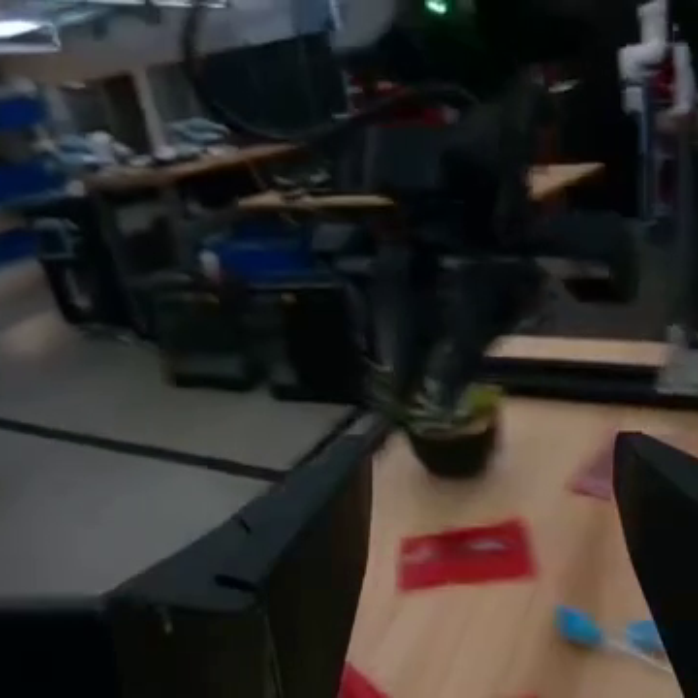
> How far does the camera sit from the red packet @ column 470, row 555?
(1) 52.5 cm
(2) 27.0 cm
(1)
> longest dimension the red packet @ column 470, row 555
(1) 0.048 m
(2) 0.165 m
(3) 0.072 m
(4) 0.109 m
(4)
